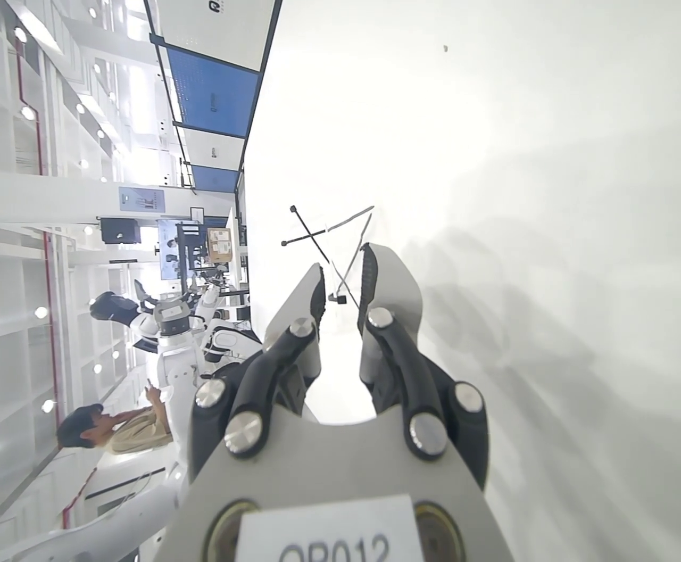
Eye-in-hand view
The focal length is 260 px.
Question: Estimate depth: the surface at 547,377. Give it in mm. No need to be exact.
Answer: Approx. 86 mm.

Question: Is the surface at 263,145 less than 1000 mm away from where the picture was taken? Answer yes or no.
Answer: Yes.

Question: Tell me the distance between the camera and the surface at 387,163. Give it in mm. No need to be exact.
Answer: Approx. 158 mm.

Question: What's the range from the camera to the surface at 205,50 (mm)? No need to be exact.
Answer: Approx. 2381 mm.

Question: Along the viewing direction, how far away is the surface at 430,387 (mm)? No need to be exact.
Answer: Approx. 64 mm.

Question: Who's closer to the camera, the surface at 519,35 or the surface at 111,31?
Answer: The surface at 519,35.

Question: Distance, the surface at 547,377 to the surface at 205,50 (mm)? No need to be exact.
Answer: Approx. 3527 mm.

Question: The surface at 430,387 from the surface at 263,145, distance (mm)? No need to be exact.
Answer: Approx. 562 mm.

